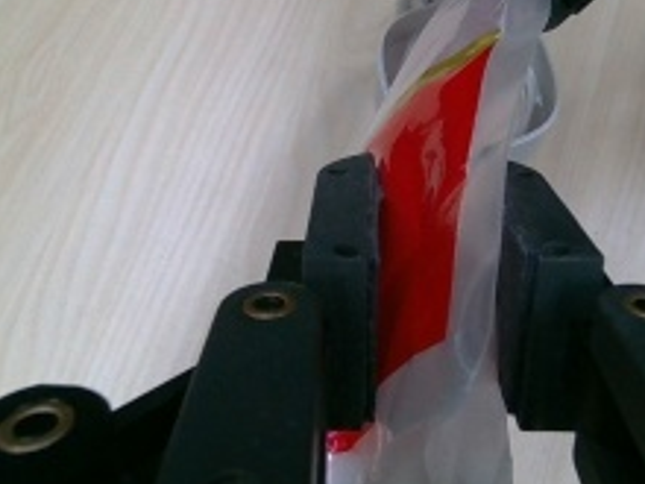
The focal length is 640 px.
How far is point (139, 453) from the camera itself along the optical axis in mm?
72

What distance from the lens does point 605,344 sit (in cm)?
7.3

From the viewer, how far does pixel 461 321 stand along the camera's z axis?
0.087 m

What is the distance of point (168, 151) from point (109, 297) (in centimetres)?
9.0

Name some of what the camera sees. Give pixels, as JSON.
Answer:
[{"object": "bag", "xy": [429, 212]}]

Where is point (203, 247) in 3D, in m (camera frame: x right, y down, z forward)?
(-0.065, 0.003, 0.365)

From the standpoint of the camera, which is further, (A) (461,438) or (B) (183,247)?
(B) (183,247)

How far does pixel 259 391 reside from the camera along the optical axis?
0.065m

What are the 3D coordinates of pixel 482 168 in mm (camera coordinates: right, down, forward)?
(23, -11, 90)

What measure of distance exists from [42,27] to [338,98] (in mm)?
192

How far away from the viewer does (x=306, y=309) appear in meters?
0.078

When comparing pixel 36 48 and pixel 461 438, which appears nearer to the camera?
pixel 461 438

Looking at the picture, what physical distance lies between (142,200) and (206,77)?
0.278ft

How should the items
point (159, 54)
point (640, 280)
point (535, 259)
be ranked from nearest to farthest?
point (535, 259), point (640, 280), point (159, 54)

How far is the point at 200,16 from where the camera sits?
0.403m

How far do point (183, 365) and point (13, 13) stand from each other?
9.87 inches

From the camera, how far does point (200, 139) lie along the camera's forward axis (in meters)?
0.382

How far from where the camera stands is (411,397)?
0.091m
